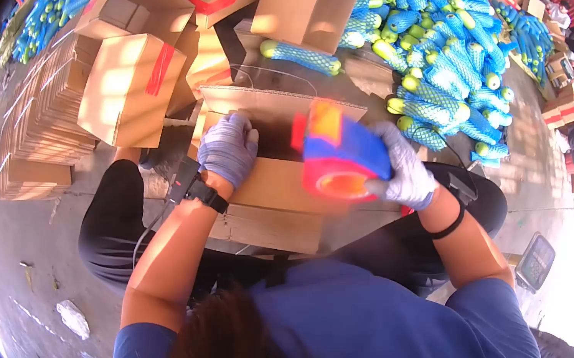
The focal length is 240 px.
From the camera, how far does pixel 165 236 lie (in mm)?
306

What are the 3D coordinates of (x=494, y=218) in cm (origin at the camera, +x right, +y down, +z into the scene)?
(42.2, 7.9, 33.8)

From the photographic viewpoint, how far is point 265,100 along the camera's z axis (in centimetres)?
37.7

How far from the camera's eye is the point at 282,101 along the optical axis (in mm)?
359

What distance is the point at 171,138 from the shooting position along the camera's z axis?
29.55 inches

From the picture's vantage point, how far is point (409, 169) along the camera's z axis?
0.282m

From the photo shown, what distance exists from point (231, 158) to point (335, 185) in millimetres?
162

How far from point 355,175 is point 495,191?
37.2 cm

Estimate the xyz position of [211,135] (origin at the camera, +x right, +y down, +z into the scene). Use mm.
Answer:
(-125, -71, 371)

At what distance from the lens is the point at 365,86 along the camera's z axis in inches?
32.76

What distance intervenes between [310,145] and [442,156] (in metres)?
0.836

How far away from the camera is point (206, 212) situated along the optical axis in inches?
13.12

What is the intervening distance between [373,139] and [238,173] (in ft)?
0.673

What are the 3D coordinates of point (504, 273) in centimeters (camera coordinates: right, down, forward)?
(34.5, 15.3, 23.3)

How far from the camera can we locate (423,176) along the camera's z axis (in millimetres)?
286

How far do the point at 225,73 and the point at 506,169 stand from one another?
4.550 feet

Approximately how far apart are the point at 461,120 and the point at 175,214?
97.8 centimetres

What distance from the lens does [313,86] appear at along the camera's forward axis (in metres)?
0.814
